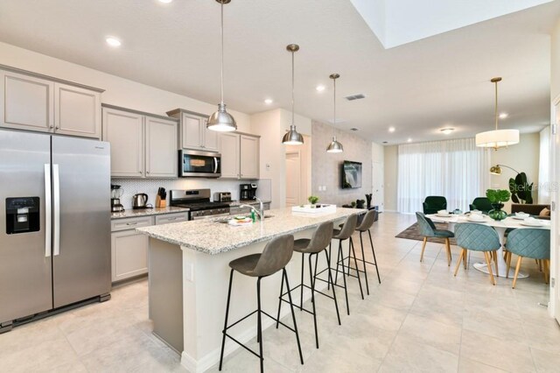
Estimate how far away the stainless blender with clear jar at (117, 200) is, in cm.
355.9
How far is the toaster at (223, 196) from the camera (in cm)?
500.0
